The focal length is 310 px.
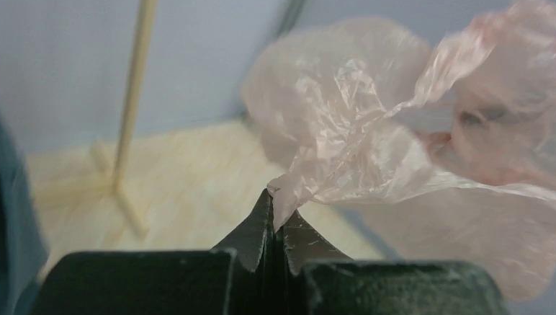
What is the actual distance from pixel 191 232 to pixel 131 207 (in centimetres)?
12.8

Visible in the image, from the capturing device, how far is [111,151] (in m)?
0.73

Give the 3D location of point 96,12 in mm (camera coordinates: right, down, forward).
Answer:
(-343, -272, 577)

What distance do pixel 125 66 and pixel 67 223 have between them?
0.35 metres

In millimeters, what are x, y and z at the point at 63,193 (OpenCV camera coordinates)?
(-400, 67, 571)

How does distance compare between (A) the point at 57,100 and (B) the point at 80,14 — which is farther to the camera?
(A) the point at 57,100

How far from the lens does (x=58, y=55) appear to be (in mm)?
584

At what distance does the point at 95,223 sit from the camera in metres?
0.57

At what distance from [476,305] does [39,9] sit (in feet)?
2.28

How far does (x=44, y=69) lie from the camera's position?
0.58 metres

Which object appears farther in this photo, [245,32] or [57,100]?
[245,32]

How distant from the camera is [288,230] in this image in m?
0.10

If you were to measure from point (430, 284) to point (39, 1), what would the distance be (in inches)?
27.09

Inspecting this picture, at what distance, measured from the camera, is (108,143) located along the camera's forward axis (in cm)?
74.0

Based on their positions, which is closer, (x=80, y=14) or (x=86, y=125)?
(x=80, y=14)

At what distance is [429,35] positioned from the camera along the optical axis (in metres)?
0.69

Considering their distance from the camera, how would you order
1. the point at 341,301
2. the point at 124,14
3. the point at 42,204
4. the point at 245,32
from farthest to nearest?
the point at 245,32, the point at 124,14, the point at 42,204, the point at 341,301

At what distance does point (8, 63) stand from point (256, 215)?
2.164 feet

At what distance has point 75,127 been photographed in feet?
2.31

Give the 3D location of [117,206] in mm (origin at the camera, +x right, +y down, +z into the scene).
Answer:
(-324, 98, 620)

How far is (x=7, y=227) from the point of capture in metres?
0.30

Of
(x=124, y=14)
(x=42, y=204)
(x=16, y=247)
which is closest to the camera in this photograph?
(x=16, y=247)

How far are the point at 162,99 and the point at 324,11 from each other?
0.51 metres
